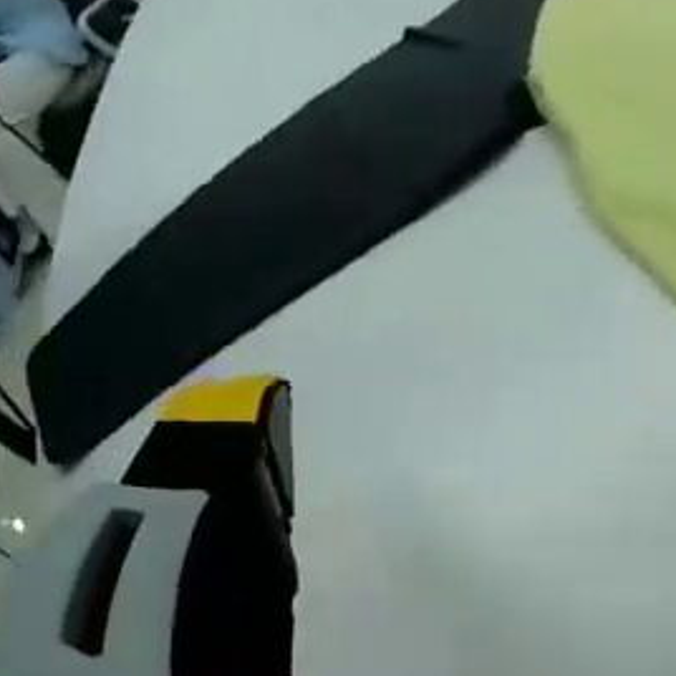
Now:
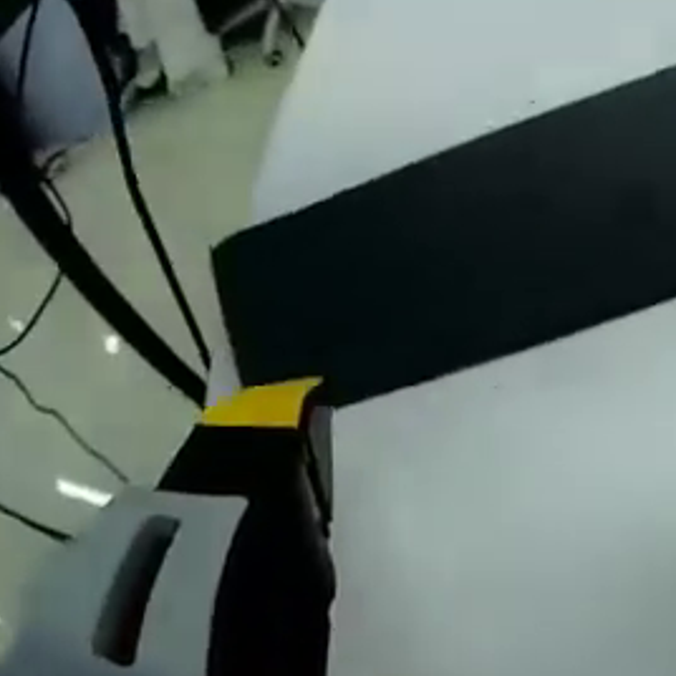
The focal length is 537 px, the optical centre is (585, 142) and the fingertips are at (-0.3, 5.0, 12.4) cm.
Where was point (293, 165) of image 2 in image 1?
[66, 268]
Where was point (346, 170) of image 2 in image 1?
[100, 261]
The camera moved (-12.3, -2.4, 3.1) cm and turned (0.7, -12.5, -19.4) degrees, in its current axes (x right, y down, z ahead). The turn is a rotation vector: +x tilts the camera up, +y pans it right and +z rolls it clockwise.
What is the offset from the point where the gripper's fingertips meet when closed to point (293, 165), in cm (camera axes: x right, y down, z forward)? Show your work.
In image 1: (66, 268)
Lens distortion: too large to triangulate
Estimated depth ≈ 22.3 cm
Right of the camera ≈ -13.6 cm
Down from the camera ≈ 1.0 cm
Offset = (right, down, depth) - fingertips = (-13.6, 1.0, 22.3) - (-0.3, 5.0, 12.4) = (-13.3, -4.0, 9.9) cm
Between the fingers? no
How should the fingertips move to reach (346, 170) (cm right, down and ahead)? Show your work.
In image 1: (100, 261)
Lens distortion: too large to triangulate
Estimated depth ≈ 22.3 cm
Right of the camera ≈ -10.7 cm
Down from the camera ≈ 1.2 cm
Offset = (right, down, depth) - fingertips = (-10.7, 1.2, 22.3) - (-0.3, 5.0, 12.4) = (-10.4, -3.8, 9.9) cm
Between the fingers? no
